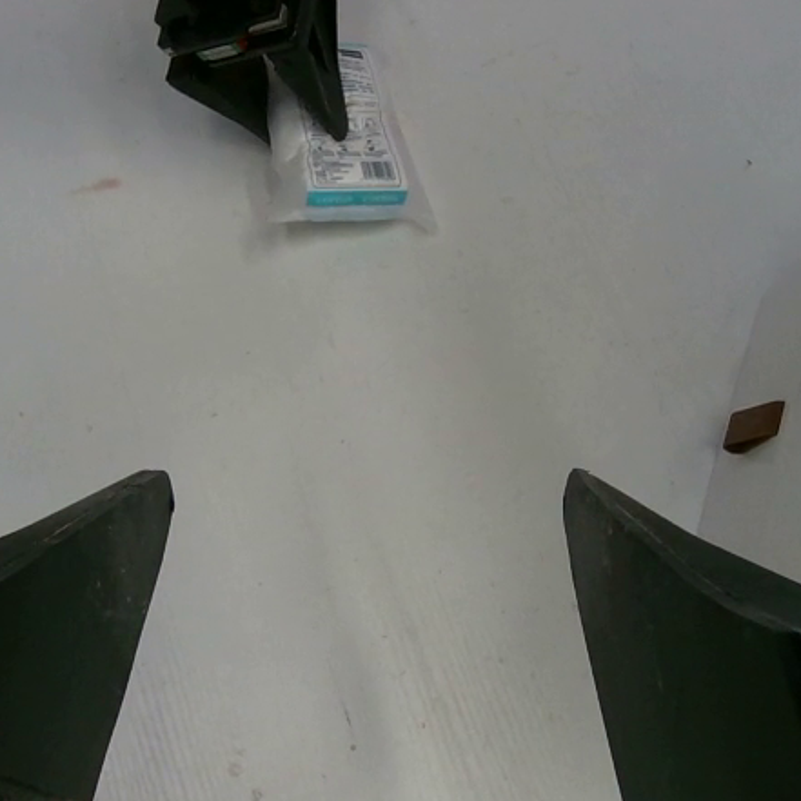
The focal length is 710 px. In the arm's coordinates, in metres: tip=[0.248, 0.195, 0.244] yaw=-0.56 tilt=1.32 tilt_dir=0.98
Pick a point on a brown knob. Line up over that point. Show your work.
Brown knob: pixel (752, 427)
Spot straight below the gripper: (331, 632)
Offset right in the image ≈ 0.209 m
Offset up in the image ≈ 0.099 m
Image right, in the arm's axes = (cos(yaw), sin(yaw)) = (cos(-0.56), sin(-0.56)) = (0.847, -0.531)
Image up, in the arm's axes = (-sin(yaw), cos(yaw)) = (0.531, 0.847)
Move = offset right * image right + offset up * image up = 0.209 * (0.847, -0.531) + 0.099 * (0.531, 0.847) = (0.230, -0.027) m
Target = tip + move = (0.248, 0.195) + (0.230, -0.027) = (0.478, 0.168) m
Length of the move = sqrt(0.230^2 + (-0.027)^2) = 0.232 m
Lined up before the move (within 0.02 m)? 0.232 >= 0.02, so no
